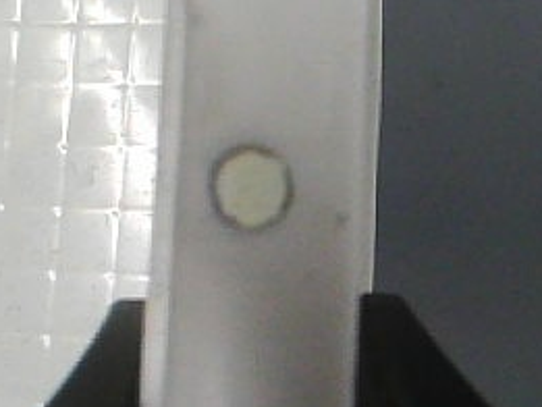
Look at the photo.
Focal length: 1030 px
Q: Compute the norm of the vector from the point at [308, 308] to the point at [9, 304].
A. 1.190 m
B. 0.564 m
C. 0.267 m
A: C
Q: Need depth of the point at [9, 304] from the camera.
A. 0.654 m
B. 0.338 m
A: B
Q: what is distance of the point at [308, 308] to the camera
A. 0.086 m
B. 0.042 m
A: A
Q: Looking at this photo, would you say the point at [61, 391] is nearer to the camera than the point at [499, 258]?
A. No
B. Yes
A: B
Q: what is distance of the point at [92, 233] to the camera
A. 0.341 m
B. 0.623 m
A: A
